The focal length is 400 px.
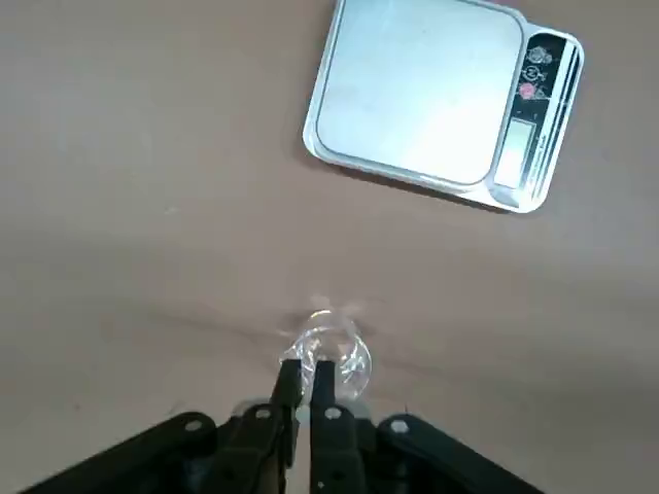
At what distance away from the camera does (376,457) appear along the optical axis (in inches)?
3.94

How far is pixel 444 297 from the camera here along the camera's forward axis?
34.8 centimetres

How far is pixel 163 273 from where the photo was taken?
34.3 cm

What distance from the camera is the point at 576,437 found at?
0.358m

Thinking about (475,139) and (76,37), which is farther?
(76,37)

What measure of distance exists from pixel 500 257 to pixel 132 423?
355 mm

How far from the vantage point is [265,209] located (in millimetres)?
341

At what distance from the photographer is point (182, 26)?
330 millimetres

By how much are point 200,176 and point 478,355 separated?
28.7cm

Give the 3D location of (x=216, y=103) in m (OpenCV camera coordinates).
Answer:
(-0.096, -0.126, 0.335)

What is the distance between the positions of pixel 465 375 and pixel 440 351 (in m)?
0.032

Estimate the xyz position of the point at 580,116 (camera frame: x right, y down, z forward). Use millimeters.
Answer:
(214, -117, 340)

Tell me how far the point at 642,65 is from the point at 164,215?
0.427 metres

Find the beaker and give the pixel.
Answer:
(330,346)

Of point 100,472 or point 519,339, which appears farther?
point 519,339

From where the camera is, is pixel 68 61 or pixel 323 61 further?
pixel 68 61

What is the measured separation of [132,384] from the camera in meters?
0.348

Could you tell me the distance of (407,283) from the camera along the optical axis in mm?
346
